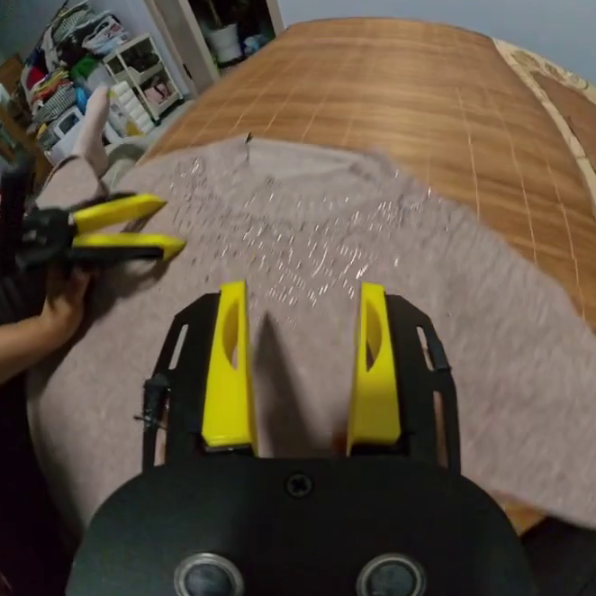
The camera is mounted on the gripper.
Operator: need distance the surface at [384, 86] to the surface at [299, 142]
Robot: 0.234 metres
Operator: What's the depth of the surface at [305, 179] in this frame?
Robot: 0.276 metres
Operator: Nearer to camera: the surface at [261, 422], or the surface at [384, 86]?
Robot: the surface at [261, 422]
